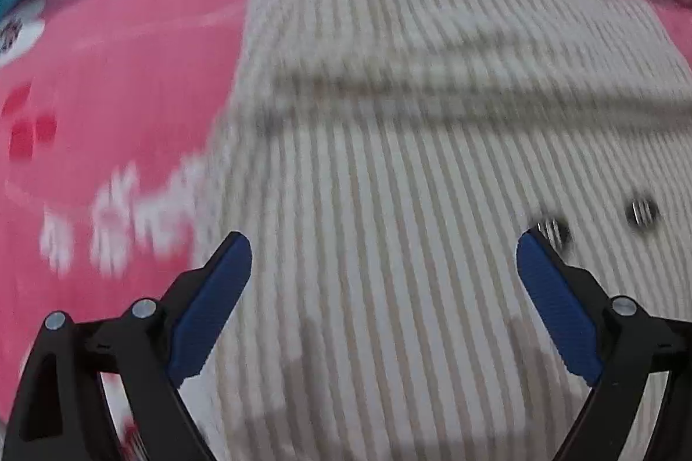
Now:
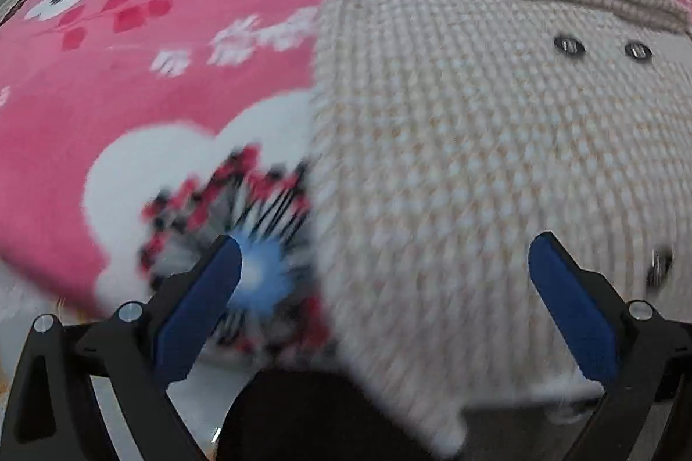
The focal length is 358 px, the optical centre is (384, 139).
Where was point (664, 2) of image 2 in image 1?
[680, 101]
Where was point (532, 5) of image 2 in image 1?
[505, 140]
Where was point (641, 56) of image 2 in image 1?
[645, 221]
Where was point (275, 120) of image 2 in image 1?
hidden
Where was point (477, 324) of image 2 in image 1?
out of view
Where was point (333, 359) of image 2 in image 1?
out of view
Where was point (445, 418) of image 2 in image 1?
out of view
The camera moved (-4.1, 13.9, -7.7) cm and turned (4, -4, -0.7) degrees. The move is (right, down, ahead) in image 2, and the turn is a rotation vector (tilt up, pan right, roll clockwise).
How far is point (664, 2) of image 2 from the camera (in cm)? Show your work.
In image 1: (680, 101)
Lens distortion: too large to triangulate
Estimated depth: about 29.6 cm
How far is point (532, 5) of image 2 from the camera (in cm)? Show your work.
In image 1: (505, 140)
Lens distortion: too large to triangulate
Estimated depth: about 28.2 cm
